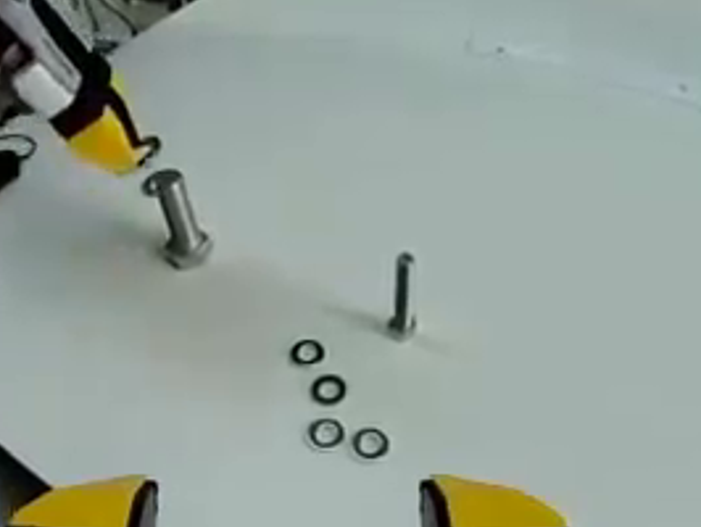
In the depth comparison of the surface at [470, 233] and the surface at [633, 312], the closer one is the surface at [633, 312].
Seen from the camera, the surface at [475, 285] lies at a depth of 35.4 centimetres.
Seen from the camera, the surface at [25, 96] lies at a depth of 24.0 centimetres.
Of the surface at [204, 46] and the surface at [581, 306], the one in front from the camera's view is the surface at [581, 306].
The range from the camera to the surface at [225, 349] is 32.7 centimetres.
The distance from the surface at [581, 306] to the surface at [204, 46] is 55.1 centimetres.
